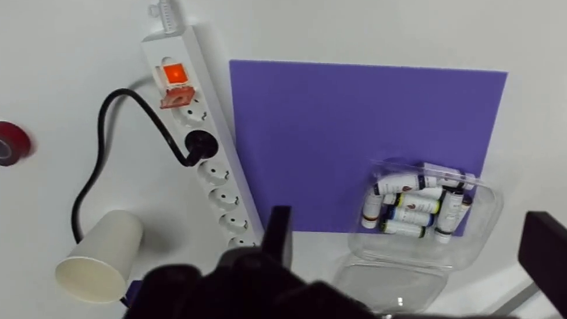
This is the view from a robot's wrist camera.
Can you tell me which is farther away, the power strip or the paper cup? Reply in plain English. My answer is the paper cup.
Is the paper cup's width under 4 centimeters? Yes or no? No.
